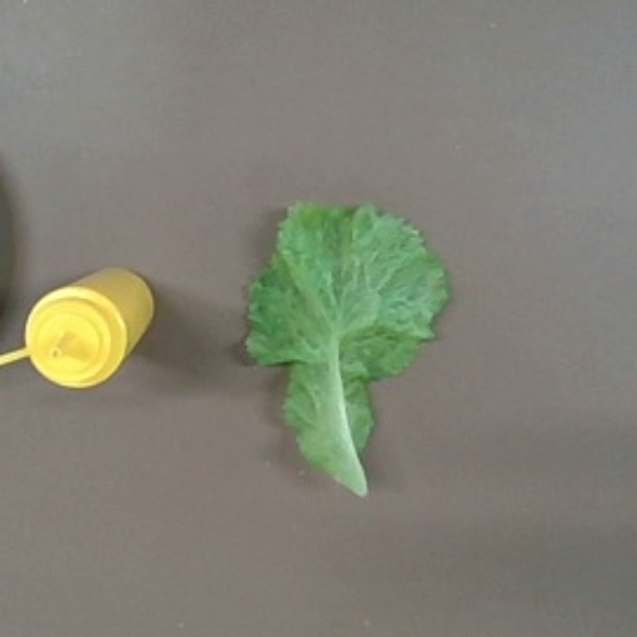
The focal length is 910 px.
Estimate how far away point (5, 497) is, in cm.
58.4
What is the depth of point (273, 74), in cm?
54.1
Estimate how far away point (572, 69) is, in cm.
53.6
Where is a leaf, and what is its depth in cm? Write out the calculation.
Pixel: (351, 292)
Edge pixels: (292, 426), (384, 213)
Apparent size = sqrt((384 - 292)**2 + (426 - 213)**2) = 232 px
Actual size ~ 14.0 cm
Distance = focal length * actual size / apparent size = 910 * 14.0 / 232 = 54.9 cm
